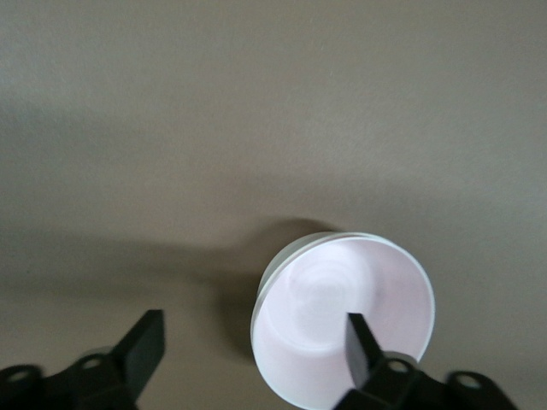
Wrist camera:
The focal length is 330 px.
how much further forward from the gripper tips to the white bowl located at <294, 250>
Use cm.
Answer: Approx. 5.4 cm.
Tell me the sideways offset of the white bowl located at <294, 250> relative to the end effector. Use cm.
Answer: About 2.2 cm right, I think.
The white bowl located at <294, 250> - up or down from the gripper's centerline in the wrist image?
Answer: Up from the camera's view.
